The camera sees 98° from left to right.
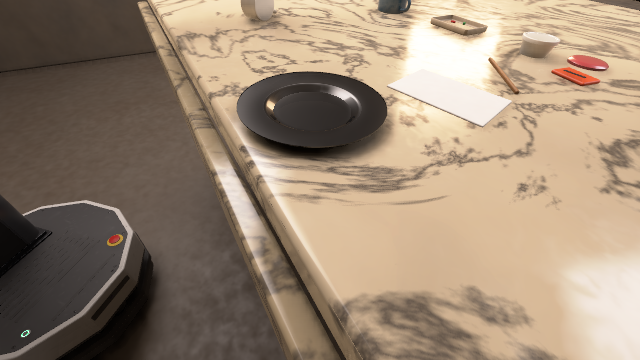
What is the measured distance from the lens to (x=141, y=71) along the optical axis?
251.7cm

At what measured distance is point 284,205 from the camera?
12.41 inches

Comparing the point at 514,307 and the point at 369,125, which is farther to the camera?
the point at 369,125

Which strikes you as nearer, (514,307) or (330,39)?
(514,307)

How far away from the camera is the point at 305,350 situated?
26.5cm

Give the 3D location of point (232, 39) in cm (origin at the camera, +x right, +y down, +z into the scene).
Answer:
(-22.1, -35.5, 70.9)

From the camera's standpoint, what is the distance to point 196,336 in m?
0.98

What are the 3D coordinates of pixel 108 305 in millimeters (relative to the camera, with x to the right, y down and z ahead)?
(-647, 384, 857)

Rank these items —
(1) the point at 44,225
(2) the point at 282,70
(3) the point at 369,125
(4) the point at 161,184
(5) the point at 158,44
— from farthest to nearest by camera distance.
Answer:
1. (4) the point at 161,184
2. (1) the point at 44,225
3. (5) the point at 158,44
4. (2) the point at 282,70
5. (3) the point at 369,125

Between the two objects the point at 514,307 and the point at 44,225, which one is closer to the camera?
the point at 514,307

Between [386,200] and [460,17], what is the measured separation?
0.86m

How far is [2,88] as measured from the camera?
219.8 centimetres

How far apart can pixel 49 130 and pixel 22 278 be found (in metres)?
1.44

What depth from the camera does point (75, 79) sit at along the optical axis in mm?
2356

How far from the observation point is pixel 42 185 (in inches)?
57.91

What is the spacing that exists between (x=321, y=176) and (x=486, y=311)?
0.704 feet

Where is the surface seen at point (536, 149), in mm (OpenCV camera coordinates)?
(319, -45, 412)

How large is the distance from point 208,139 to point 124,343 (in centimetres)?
91.0

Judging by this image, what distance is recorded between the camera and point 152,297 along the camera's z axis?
107.3 cm

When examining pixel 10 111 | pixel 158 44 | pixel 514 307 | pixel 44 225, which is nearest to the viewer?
pixel 514 307

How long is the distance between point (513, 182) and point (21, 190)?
2085 millimetres

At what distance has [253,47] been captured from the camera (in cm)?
67.3

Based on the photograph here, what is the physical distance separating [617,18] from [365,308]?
1503mm
